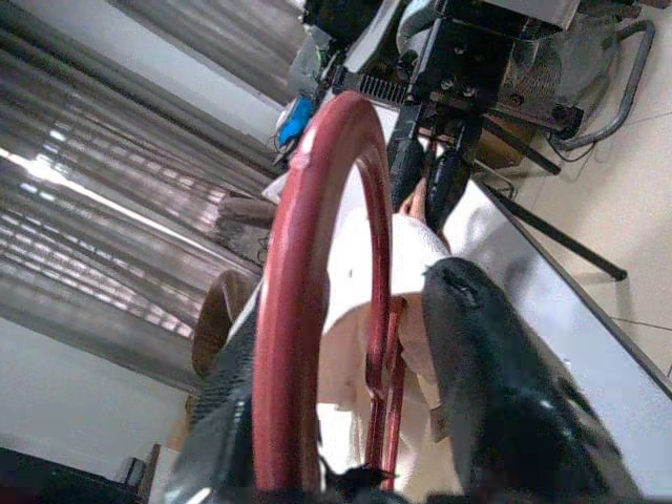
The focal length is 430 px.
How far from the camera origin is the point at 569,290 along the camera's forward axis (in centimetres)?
25.2

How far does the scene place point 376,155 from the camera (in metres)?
0.082

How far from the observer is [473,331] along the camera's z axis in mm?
71

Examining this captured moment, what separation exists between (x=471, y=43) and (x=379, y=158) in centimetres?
15.7

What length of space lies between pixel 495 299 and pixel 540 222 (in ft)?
2.976

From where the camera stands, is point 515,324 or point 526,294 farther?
point 526,294

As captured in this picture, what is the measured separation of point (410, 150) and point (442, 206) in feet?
0.111

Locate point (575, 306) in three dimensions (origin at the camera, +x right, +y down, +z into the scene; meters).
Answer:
(0.137, 0.034, 0.246)

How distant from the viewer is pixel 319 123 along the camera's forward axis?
63mm

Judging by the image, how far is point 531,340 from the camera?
0.221 ft

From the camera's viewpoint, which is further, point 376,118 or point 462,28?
point 462,28

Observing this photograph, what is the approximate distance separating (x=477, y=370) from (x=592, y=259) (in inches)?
39.59

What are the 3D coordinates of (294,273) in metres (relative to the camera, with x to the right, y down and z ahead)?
(-0.007, 0.004, 0.061)

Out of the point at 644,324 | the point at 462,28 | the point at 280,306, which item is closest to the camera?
the point at 280,306

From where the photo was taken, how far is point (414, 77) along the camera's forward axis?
0.211 m

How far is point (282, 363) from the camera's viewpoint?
62mm

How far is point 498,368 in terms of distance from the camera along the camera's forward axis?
6.5 cm

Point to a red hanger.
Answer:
(306, 264)
